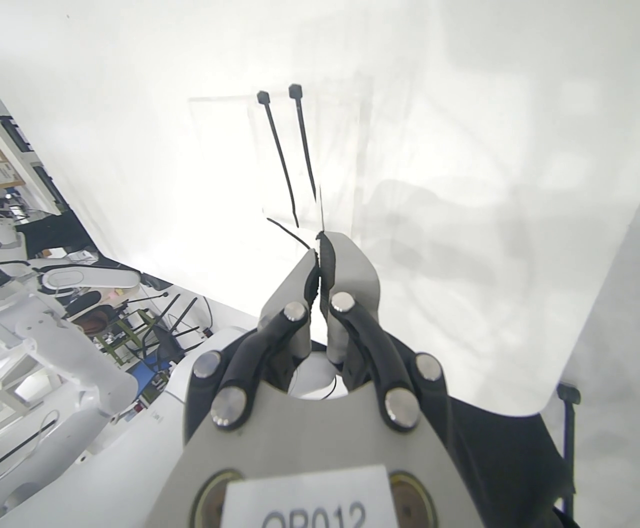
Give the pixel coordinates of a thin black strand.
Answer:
(287,231)

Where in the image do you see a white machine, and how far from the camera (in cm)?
[74, 279], 140.2 cm

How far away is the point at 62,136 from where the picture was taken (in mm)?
386

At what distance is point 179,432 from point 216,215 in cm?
45.8

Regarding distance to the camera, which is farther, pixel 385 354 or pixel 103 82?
pixel 103 82

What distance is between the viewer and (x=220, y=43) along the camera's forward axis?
0.487ft

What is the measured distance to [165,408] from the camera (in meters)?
0.461

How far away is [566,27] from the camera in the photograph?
7.6 centimetres

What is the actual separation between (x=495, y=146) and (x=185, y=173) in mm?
270

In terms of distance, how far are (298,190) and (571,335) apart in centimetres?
18.1

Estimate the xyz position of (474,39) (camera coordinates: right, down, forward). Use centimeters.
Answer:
(5.9, -8.4, 8.9)

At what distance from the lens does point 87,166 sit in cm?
39.6

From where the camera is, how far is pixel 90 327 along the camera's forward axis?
2.145 meters

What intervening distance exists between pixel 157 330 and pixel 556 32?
3.096m

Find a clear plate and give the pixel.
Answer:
[219,151]

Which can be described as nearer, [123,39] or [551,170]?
[551,170]

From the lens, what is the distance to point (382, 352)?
6.7 cm

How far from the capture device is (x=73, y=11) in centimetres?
21.4

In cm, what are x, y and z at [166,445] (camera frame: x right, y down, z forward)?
(-29.4, 36.1, 41.5)

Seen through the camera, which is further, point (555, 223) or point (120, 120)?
point (120, 120)
